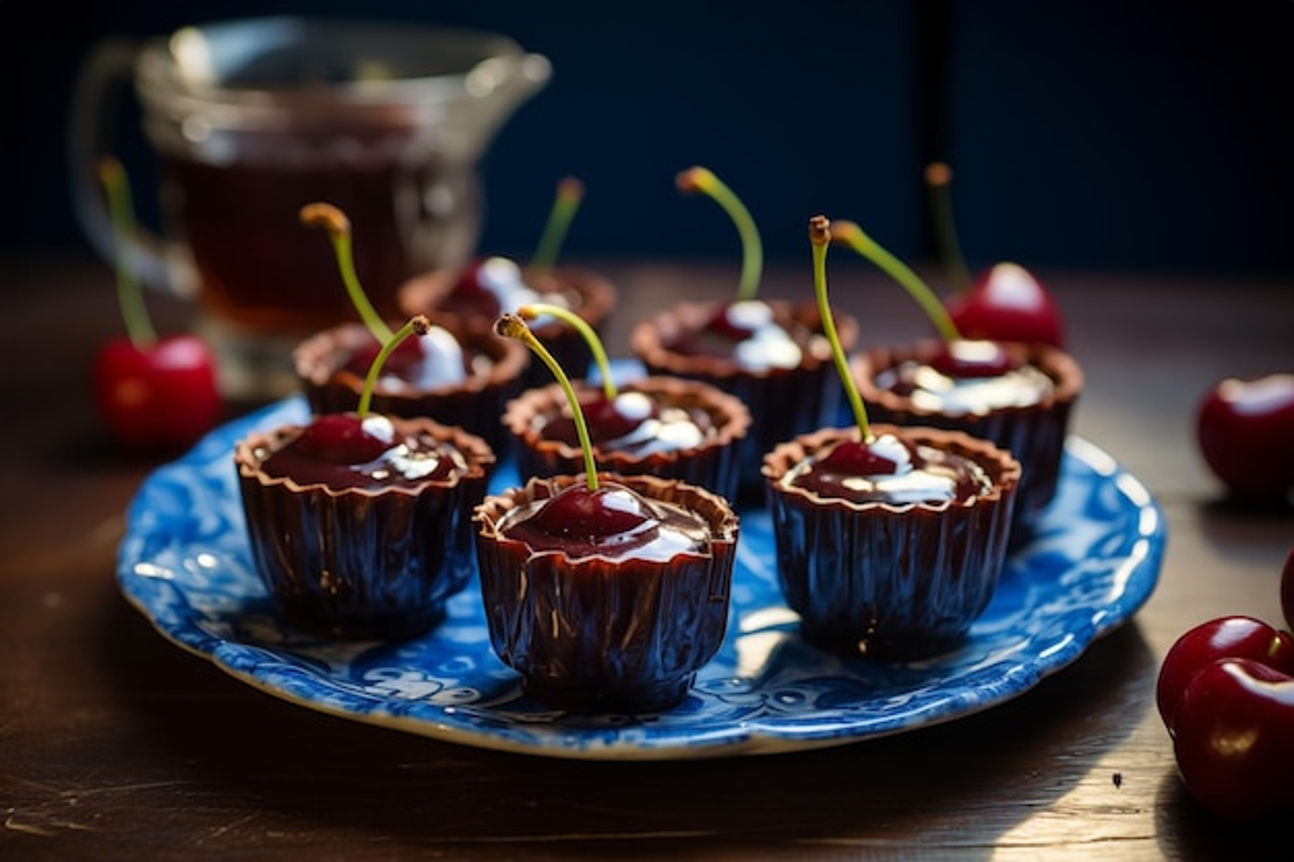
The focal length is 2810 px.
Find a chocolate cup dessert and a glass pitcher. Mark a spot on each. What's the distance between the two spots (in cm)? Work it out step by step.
Chocolate cup dessert: at (606, 606), depth ≈ 57.0 cm
Glass pitcher: at (296, 154), depth ≈ 80.1 cm
Gap across the image ≈ 14.7 cm
Depth gap = 80.1 − 57.0 = 23.1 cm
Straight-line distance = √(gap across the image² + depth gap²) = √(14.7² + 23.1²) = 27.4 cm
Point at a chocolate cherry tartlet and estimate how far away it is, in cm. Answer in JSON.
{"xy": [887, 521], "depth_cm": 60.3}
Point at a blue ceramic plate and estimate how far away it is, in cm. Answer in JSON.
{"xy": [730, 689], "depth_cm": 60.3}
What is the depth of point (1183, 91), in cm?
105.4
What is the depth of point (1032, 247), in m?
1.10
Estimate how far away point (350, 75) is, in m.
0.87
